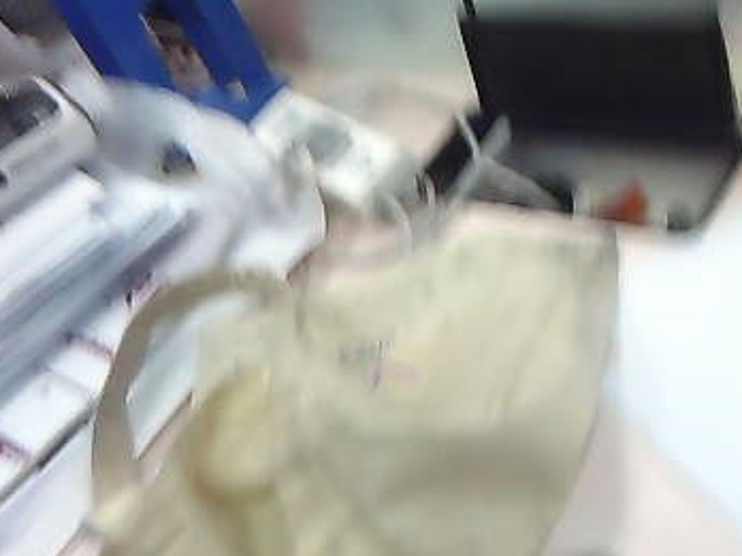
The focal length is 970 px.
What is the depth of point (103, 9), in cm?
83.6
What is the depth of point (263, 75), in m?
0.966
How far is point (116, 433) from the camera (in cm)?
66.2
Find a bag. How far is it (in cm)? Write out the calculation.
Position in the image: (348, 512)
Edges: (105, 545), (542, 542)
Size in the image = √((542 - 105)² + (545 - 542)²) = 437 px
Physical size ≈ 24.0 cm
Depth = focal length · physical size / size in the image = 970 · 24.0 / 437 = 53.3 cm
